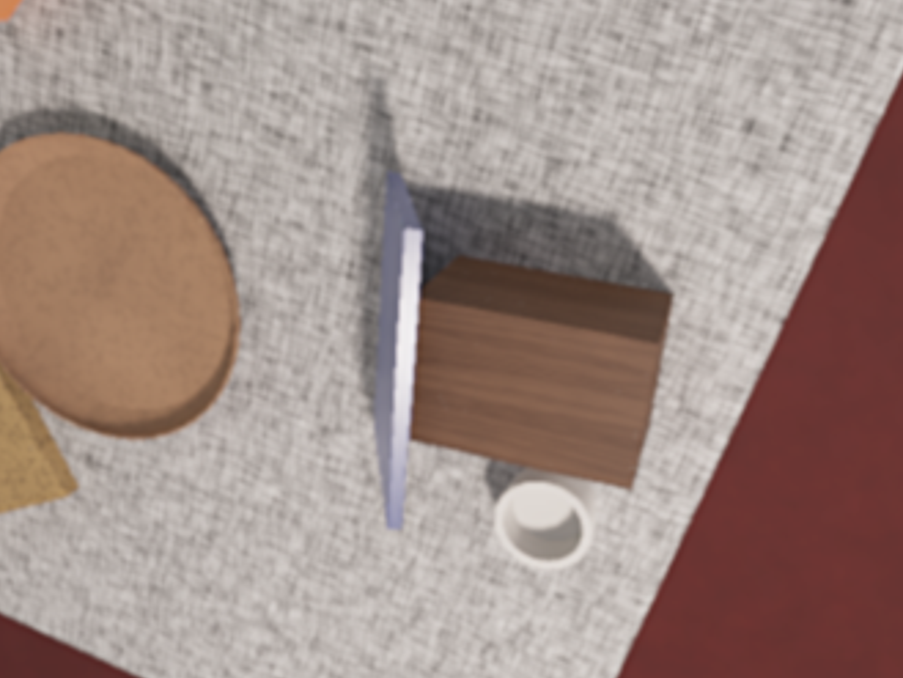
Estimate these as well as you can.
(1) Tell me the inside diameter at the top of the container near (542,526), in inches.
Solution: 1.5
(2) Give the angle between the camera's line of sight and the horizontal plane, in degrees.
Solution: 62
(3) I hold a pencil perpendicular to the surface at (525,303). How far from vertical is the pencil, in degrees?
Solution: 89
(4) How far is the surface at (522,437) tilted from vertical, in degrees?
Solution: 90
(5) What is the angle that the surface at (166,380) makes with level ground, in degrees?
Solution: 0
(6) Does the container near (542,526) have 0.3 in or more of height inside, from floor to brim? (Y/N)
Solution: Y
